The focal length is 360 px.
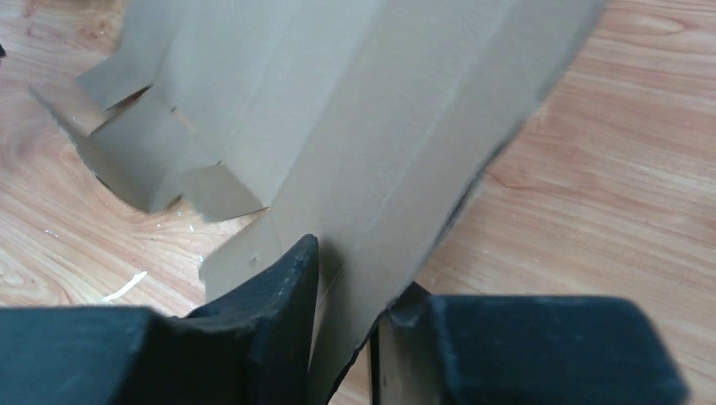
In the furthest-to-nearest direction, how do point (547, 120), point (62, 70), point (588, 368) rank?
point (62, 70) > point (547, 120) > point (588, 368)

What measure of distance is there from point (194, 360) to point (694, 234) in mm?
218

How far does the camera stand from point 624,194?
0.589 feet

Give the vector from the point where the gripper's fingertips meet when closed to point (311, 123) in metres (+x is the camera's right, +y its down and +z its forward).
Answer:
(-0.017, -0.059, 0.044)

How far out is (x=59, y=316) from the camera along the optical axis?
3.3 centimetres

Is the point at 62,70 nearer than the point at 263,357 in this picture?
No

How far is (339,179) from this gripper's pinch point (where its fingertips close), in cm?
3.0

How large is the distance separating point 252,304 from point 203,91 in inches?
8.01

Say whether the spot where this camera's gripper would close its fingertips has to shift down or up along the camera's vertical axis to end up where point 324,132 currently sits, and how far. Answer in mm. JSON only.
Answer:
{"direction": "up", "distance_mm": 52}

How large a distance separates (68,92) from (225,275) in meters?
0.21

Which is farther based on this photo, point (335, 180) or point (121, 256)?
point (121, 256)

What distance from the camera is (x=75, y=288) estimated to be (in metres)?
0.23

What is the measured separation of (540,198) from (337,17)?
141 mm

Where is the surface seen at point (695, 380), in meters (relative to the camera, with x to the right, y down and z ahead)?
(0.147, 0.077, 0.155)

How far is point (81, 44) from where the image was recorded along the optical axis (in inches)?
11.63

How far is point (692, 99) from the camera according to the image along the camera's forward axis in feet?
0.60

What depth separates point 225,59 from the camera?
0.23 metres

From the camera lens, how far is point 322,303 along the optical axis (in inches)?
4.99

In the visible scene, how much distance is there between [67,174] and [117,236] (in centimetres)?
7.2

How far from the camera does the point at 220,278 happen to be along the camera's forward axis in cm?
20.7

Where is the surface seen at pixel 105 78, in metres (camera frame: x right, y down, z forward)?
(-0.192, -0.094, 0.277)

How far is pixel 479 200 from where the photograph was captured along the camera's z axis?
19.4cm

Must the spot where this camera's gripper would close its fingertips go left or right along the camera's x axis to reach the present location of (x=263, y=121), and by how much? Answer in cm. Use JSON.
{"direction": "left", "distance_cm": 4.8}

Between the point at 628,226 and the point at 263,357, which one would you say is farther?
the point at 628,226

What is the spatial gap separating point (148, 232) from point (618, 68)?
29.6 centimetres

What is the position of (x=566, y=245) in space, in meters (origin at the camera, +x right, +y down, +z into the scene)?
(0.106, 0.022, 0.179)

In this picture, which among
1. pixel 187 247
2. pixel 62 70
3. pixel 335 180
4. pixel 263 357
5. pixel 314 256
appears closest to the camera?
pixel 263 357
